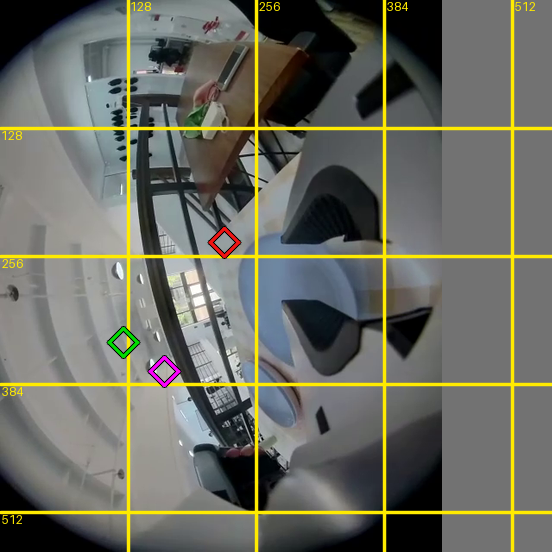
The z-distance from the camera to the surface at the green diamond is 4.12 m.
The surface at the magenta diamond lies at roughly 5.15 m from the camera.
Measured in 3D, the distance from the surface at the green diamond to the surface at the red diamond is 6.09 m.
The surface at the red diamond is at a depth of 0.41 m.
